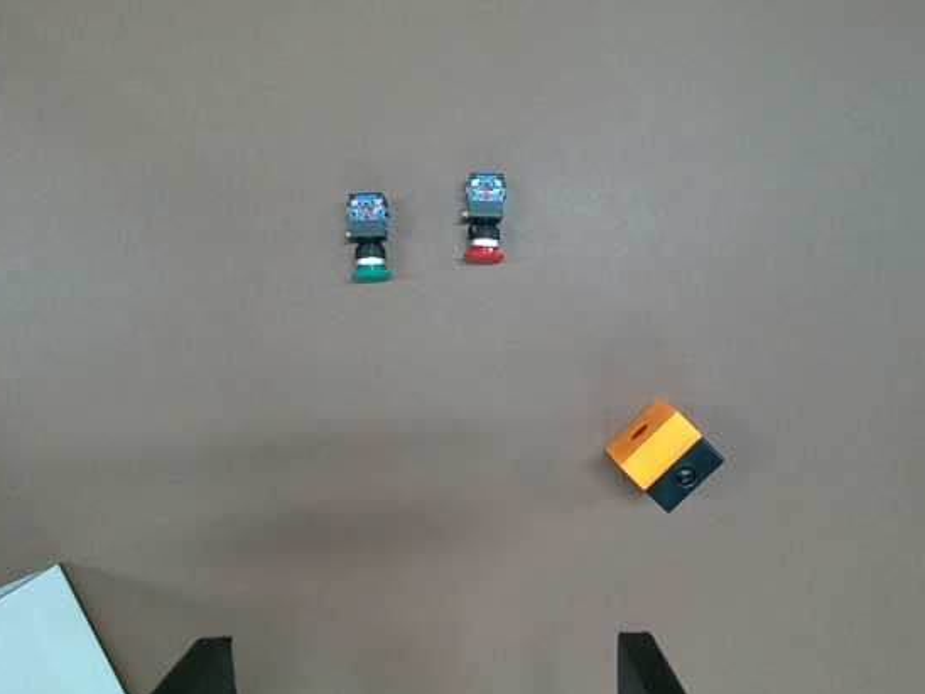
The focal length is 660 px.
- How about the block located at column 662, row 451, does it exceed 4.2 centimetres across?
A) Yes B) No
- A
